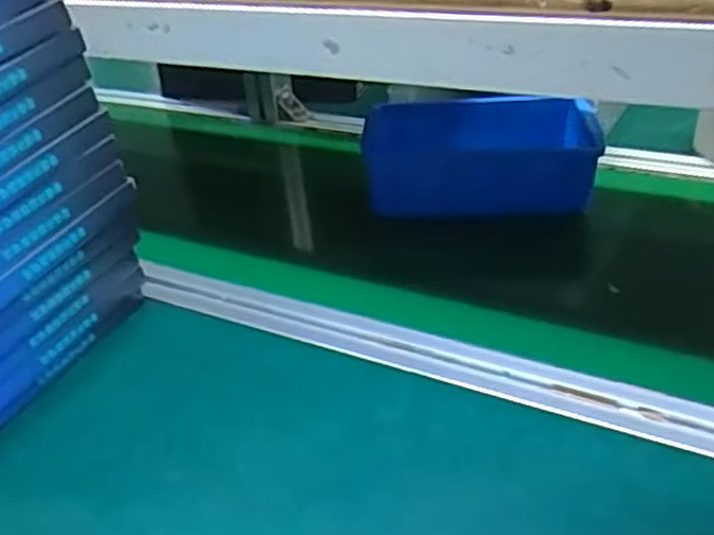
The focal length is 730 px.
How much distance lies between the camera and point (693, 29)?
342 millimetres

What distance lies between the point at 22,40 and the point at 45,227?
0.11m

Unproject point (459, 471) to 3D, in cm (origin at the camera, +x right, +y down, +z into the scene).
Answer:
(5.7, 11.3, 40.5)

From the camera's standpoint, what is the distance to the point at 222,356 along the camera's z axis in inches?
19.90

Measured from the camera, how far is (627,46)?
0.35m

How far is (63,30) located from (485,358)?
1.106 feet

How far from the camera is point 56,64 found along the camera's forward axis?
446 mm

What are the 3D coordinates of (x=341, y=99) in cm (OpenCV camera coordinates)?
(-1.9, -20.6, 90.8)

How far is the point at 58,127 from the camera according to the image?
44.9cm

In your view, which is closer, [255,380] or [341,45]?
[341,45]

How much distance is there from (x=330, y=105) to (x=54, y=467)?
58.8 centimetres

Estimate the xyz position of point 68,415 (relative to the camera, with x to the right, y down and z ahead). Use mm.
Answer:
(-184, 95, 461)

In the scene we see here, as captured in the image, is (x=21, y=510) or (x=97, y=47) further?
(x=97, y=47)

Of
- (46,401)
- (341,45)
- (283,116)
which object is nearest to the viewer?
(341,45)

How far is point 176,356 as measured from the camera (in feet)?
1.66

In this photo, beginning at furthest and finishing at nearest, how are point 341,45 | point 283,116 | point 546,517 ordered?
point 283,116, point 341,45, point 546,517

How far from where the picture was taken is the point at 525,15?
36.9cm

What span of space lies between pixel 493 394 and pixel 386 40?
22.1 cm

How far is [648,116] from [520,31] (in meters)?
0.43

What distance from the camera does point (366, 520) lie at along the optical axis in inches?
14.79

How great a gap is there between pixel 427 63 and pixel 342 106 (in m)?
0.50

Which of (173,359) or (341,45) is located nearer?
(341,45)

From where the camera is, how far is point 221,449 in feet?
1.40
